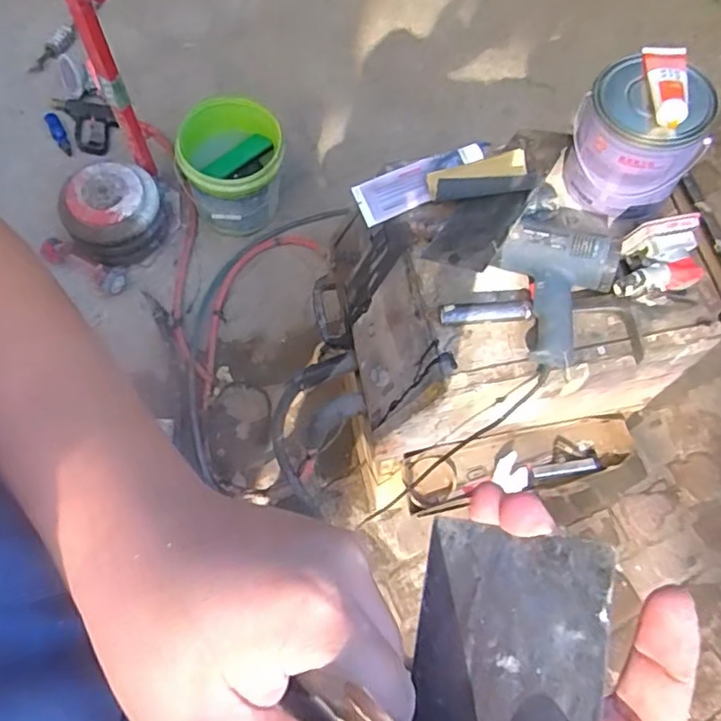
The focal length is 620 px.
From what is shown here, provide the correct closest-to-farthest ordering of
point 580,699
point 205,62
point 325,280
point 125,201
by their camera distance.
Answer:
point 580,699
point 325,280
point 125,201
point 205,62

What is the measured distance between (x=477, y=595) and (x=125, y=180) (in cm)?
150.5

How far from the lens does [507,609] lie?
21.0 centimetres

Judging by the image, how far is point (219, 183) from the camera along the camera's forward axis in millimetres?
1486

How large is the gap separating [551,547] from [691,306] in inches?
28.39

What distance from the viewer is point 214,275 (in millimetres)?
1658

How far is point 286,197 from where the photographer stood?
5.787 ft

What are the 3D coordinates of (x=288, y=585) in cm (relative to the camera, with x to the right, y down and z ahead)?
(-2.1, 6.7, 18.4)

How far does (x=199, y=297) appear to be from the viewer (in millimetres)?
1637

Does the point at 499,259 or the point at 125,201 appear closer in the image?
the point at 499,259

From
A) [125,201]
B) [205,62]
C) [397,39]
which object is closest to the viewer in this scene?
[125,201]

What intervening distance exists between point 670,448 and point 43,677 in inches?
60.23

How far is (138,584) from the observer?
0.649 feet

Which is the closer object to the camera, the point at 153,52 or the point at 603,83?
the point at 603,83

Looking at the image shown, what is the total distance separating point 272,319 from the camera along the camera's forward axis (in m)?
1.610

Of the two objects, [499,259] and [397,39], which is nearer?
[499,259]

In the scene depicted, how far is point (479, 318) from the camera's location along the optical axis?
32.08 inches

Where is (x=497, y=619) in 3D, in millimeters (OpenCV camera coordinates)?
(46, 88, 211)

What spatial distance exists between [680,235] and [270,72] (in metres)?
1.438

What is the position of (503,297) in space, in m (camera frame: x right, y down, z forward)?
(0.193, -0.085, 0.837)

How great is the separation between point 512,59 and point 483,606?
2123mm

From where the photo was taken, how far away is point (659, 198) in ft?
2.798

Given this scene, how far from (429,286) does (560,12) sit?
1638 millimetres
